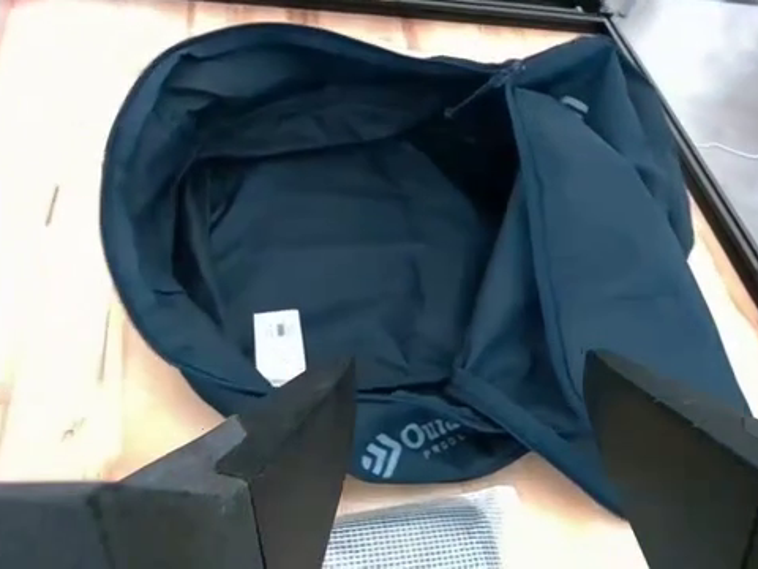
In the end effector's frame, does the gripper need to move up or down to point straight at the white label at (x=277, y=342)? Down
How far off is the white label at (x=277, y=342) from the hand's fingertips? Approximately 27.6 centimetres
